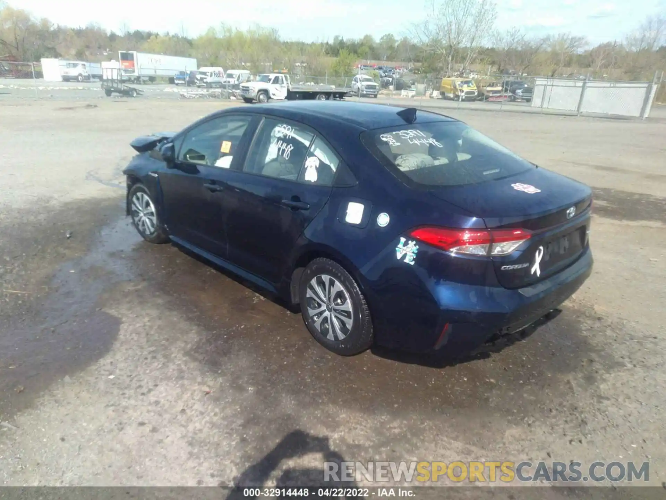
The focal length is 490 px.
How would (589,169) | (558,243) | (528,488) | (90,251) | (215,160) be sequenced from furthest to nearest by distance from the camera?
(589,169) > (90,251) > (215,160) > (558,243) > (528,488)

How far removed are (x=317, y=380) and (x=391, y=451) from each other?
2.43 ft

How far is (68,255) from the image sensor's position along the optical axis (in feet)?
17.1

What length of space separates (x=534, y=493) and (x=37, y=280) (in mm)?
4495

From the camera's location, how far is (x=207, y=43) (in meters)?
66.3

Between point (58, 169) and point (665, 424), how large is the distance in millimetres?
9974

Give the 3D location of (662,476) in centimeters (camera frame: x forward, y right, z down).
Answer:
(252, 171, 118)

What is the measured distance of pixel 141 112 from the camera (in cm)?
2181

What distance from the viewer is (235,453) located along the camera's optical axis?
2605 millimetres

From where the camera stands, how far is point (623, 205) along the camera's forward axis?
7.65m

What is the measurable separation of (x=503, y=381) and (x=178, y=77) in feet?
164

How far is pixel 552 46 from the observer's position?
6406 cm

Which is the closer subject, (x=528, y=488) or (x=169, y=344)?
(x=528, y=488)

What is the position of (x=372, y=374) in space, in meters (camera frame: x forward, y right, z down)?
(3.29, 0.27, 0.85)

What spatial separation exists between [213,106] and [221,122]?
78.9ft

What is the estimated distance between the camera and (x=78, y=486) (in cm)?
239

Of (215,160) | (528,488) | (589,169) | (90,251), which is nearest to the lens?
(528,488)

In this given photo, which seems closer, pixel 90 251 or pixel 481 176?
pixel 481 176

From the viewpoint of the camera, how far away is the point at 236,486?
2.42m

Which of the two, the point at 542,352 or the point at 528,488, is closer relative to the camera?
the point at 528,488

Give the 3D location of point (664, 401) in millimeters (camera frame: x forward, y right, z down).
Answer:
(3086, 2104, 959)

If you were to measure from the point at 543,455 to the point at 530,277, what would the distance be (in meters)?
0.99

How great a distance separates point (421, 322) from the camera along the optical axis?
2.86 m
